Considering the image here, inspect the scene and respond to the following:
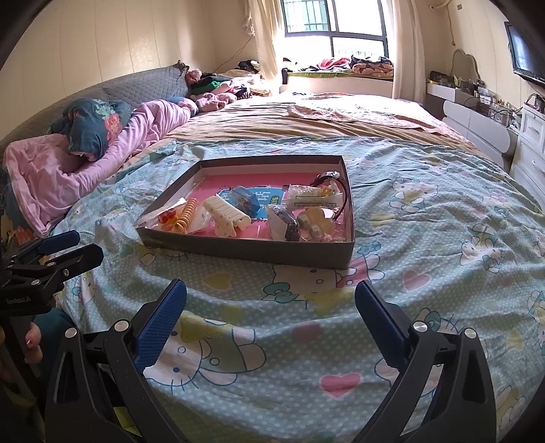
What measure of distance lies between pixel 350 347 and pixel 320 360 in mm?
27

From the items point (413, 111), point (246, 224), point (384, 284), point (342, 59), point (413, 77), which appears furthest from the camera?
point (342, 59)

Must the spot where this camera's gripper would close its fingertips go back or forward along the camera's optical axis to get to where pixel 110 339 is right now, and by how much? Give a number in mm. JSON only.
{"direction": "back", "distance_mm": 77}

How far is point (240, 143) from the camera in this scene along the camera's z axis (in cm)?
61.1

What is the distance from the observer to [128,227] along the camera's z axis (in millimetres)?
326

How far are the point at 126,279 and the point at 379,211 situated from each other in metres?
0.37

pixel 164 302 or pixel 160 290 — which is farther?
pixel 160 290

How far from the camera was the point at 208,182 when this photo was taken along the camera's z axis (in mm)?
420

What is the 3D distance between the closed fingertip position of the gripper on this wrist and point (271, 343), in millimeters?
63

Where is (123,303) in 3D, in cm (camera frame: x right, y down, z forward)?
(-17.9, 9.6, 19.4)

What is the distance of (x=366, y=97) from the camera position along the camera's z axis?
47.08 inches

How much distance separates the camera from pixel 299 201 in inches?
9.53

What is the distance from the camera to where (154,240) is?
27.0 centimetres

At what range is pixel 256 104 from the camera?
51.68 inches

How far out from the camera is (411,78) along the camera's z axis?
1665 mm

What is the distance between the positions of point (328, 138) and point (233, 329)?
54.1 centimetres

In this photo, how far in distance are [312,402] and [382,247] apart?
0.19 meters

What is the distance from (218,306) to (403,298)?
0.18m

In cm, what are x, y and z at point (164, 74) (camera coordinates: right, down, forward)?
(-106.6, -150.3, 149.7)

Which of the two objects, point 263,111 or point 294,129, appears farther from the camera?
point 263,111

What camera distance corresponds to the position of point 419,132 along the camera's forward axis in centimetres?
57.4

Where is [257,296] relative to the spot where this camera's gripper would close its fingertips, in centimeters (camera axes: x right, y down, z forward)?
(-1.4, 3.6, 7.1)

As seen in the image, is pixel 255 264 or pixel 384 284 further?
pixel 255 264

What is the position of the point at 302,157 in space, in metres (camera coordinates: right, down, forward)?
(0.061, -0.126, 0.380)

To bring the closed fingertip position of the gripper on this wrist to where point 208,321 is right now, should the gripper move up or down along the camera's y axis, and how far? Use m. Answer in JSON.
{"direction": "down", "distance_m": 0.050}

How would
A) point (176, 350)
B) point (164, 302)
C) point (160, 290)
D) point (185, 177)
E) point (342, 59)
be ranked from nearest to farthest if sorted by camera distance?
1. point (164, 302)
2. point (176, 350)
3. point (160, 290)
4. point (185, 177)
5. point (342, 59)

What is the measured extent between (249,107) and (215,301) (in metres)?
1.38
